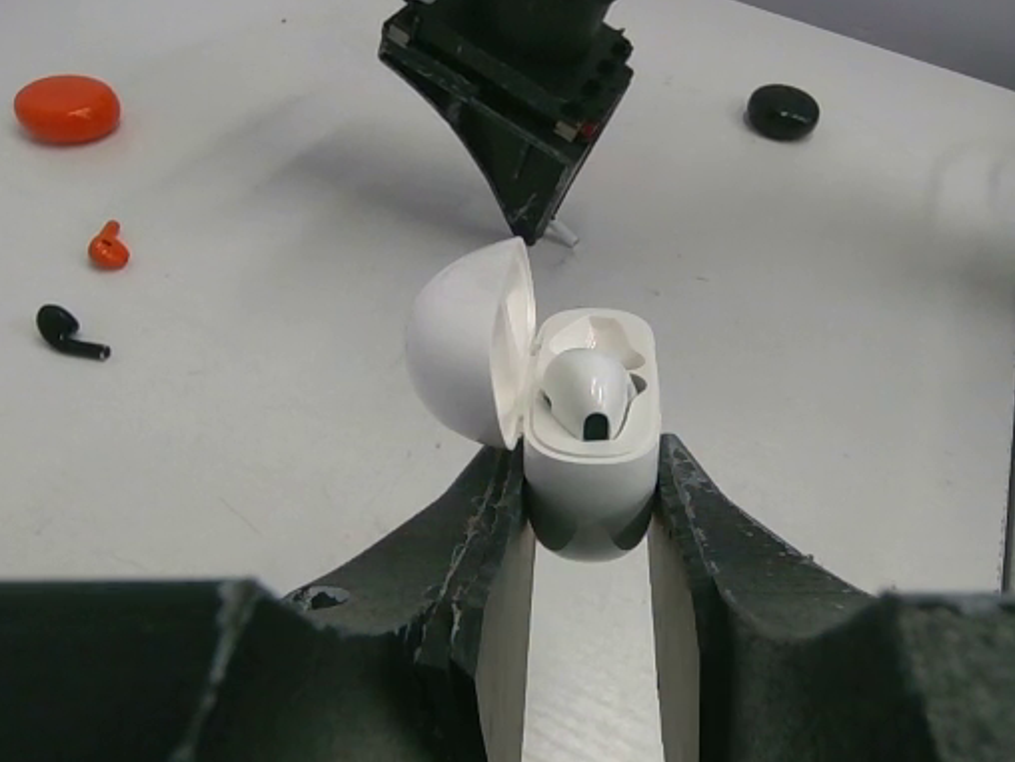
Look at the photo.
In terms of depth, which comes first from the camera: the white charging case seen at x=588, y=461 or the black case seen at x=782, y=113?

The white charging case.

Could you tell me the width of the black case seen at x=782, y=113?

4.8 cm.

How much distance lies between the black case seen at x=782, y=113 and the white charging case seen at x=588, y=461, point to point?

46.6 cm.

